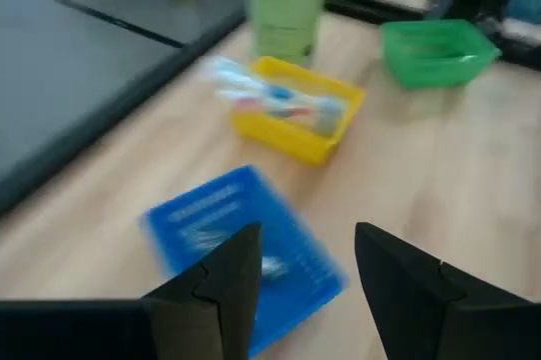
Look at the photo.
How far must I push the gripper forward so the fingertips line up with the blue tray seen at (x=294, y=247)?
Options: 27.5 centimetres | 15.5 centimetres
-> 15.5 centimetres
